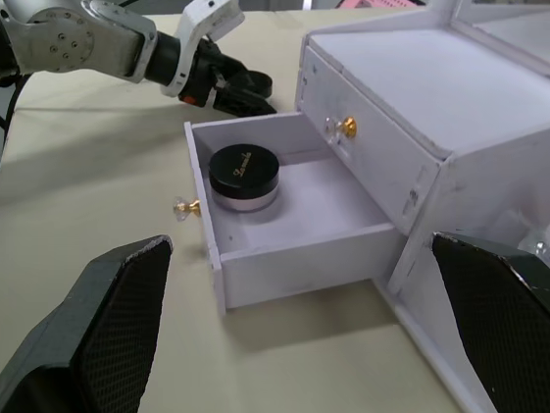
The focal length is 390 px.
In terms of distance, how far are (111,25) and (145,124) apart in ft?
0.33

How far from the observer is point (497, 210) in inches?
8.91

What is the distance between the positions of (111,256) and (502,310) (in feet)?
0.25

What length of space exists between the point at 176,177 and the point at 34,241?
120 mm

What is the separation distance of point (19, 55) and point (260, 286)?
0.834 feet

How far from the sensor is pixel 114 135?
0.37 m

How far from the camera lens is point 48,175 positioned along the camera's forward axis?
1.061 feet

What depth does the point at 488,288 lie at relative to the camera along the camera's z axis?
0.252ft

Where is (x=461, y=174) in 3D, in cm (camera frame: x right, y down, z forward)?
(9.2, -1.6, 18.9)

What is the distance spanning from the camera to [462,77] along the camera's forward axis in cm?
24.1

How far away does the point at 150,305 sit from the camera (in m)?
0.08

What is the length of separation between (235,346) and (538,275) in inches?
7.31

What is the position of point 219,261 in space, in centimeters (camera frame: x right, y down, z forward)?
(-3.0, 3.0, 20.8)

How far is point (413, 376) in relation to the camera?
22.2cm

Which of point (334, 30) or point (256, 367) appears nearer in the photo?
point (256, 367)

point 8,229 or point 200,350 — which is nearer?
point 200,350

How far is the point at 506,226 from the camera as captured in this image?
0.21 meters

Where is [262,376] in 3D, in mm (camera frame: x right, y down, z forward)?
(-7, 96, 214)

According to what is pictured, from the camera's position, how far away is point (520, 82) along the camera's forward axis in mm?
240

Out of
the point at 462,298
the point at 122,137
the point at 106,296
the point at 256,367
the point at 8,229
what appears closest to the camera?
the point at 106,296

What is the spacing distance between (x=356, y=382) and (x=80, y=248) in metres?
0.20

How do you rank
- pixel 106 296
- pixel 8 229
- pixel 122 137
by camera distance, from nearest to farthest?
1. pixel 106 296
2. pixel 8 229
3. pixel 122 137

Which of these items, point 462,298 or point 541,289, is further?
point 462,298
